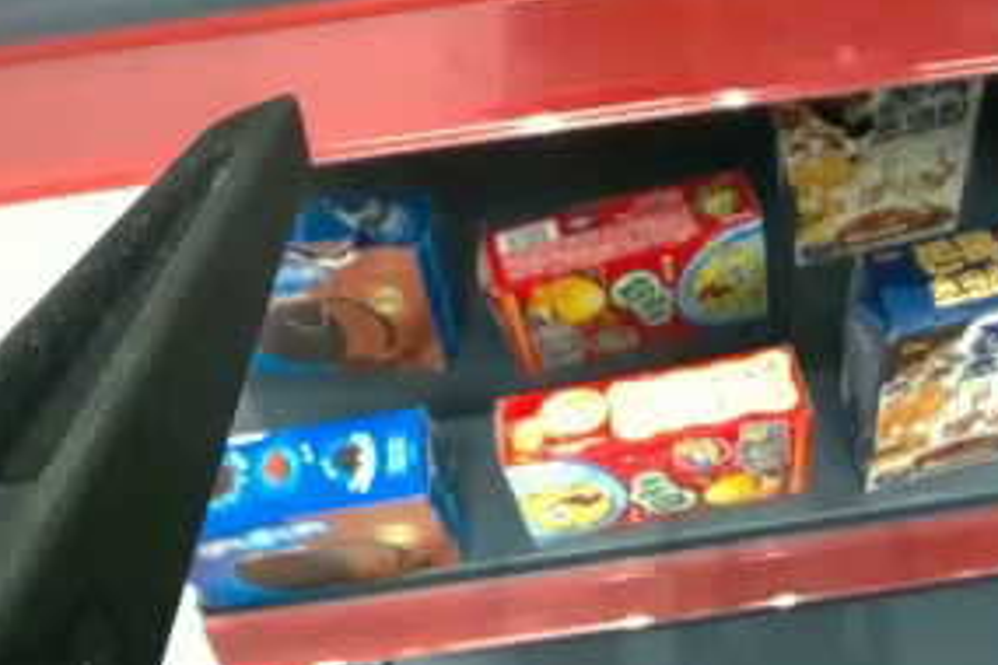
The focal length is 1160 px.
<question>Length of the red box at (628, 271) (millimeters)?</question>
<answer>140 millimeters</answer>
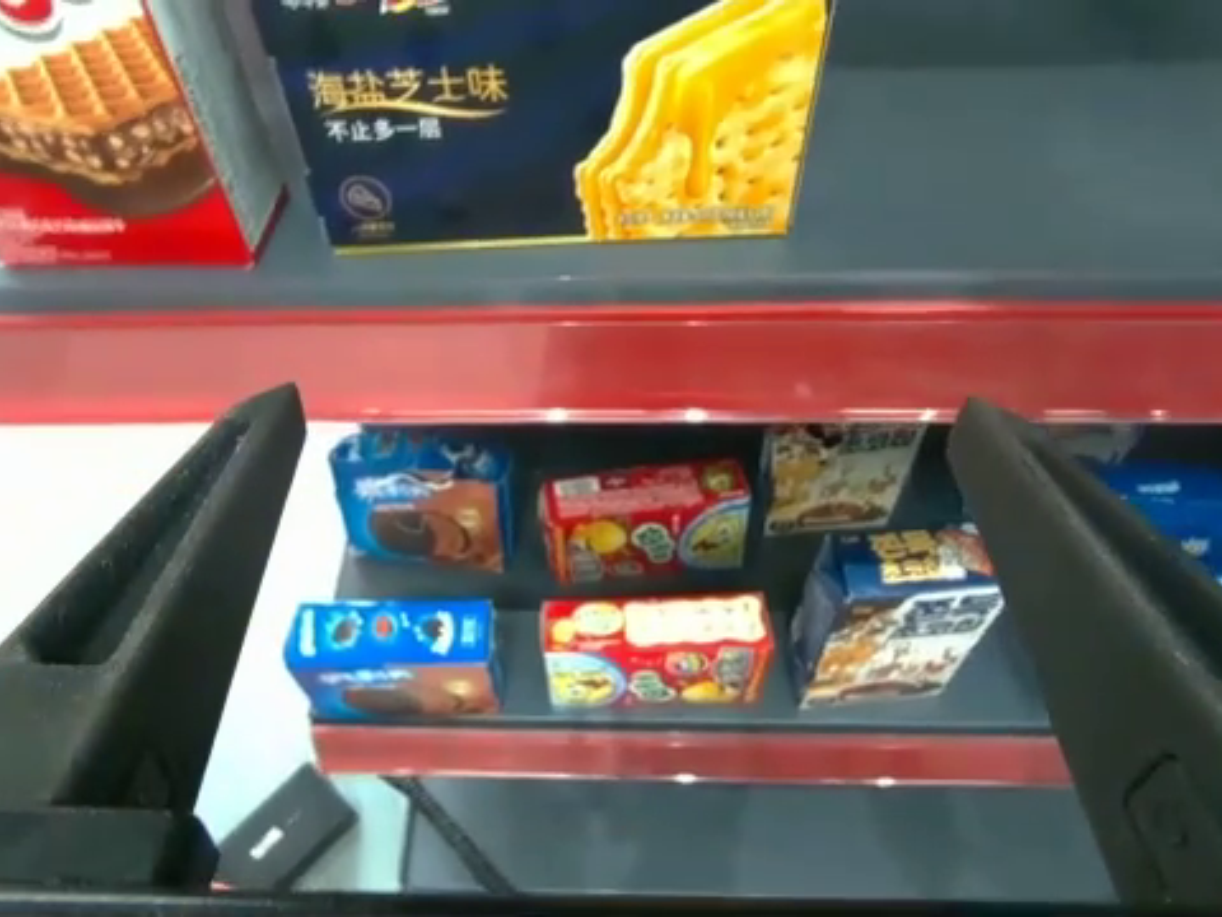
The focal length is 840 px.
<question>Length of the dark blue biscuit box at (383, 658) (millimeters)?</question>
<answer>135 millimeters</answer>
